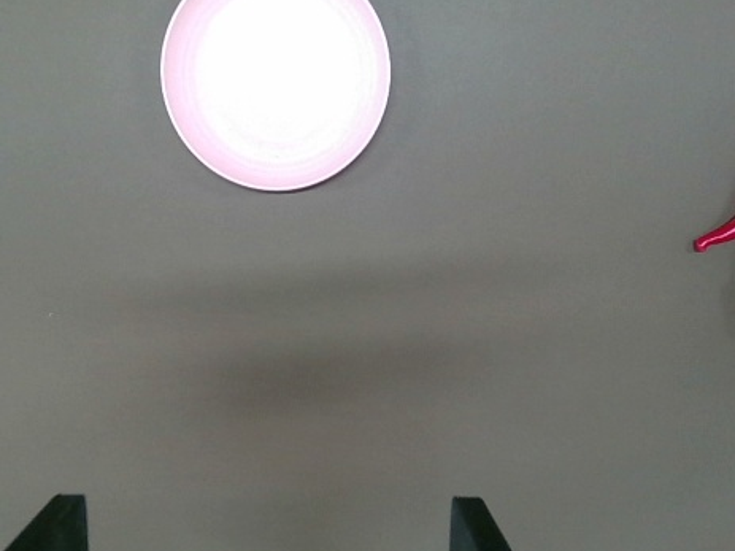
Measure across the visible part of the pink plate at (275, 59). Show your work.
Actual span ≈ 19.6 cm
Opposite edges: (161, 70), (389, 70)
Apparent span = 389 - 161 = 228 px
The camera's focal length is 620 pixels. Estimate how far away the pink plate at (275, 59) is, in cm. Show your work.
Depth = focal length × actual span / apparent span = 620 × 19.6 / 228 = 53.3 cm
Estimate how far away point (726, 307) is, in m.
0.58
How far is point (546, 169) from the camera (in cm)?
55.7
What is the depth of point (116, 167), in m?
0.57
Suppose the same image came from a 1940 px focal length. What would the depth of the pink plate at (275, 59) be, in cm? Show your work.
Depth = focal length × actual span / apparent span = 1940 × 19.6 / 228 = 166.8 cm
